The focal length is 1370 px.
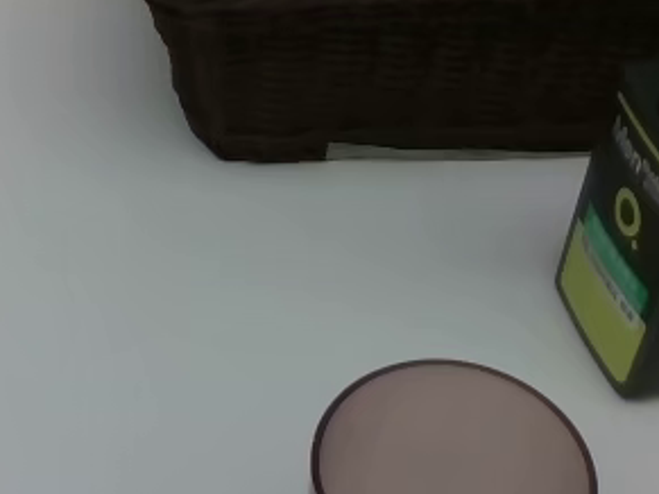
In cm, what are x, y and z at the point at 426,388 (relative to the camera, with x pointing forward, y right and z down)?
(36.0, 2.5, 3.7)

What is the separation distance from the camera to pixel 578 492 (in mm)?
334

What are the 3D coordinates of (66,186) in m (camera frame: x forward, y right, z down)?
(0.522, -0.100, -0.023)

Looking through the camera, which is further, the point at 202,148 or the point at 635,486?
the point at 202,148

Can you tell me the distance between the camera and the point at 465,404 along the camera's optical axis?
1.187ft

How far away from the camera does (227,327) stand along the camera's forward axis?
1.570 ft

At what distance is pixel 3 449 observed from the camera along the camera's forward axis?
0.43m

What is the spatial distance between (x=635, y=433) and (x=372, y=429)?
136 mm

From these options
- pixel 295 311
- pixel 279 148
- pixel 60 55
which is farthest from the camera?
pixel 60 55

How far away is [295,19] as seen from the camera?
0.47 m

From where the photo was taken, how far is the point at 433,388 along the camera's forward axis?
1.180 ft

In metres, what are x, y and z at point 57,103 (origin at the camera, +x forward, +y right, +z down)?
(0.557, -0.110, -0.059)

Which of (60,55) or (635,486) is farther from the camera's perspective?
(60,55)

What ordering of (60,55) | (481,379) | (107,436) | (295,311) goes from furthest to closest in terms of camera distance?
(60,55)
(295,311)
(107,436)
(481,379)

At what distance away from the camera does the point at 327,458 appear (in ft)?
1.12

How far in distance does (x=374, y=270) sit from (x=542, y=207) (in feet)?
0.25

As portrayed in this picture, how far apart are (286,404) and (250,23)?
130 millimetres

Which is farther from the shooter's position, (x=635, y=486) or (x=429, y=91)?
(x=429, y=91)

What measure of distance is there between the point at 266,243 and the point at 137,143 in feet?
0.24

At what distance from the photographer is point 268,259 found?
50.4cm

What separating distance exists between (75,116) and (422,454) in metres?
0.24

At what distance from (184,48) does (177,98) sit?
72mm

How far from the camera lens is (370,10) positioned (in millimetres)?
475
